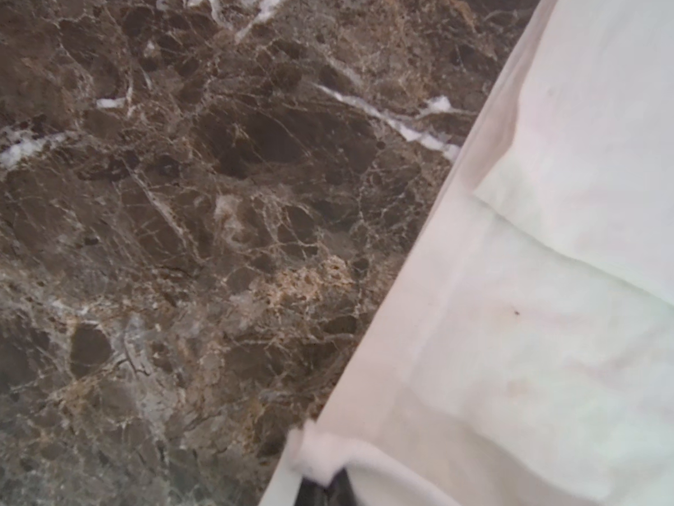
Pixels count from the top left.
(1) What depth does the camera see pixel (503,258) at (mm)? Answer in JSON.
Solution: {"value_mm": 130}
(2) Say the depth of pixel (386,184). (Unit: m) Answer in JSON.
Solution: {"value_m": 0.141}
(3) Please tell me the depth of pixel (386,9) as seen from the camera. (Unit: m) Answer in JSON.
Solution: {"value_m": 0.155}
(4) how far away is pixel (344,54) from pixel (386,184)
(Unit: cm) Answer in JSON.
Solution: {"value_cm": 5.2}
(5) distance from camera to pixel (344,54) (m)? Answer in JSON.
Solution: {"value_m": 0.152}
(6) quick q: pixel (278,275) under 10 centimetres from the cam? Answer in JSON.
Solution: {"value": false}
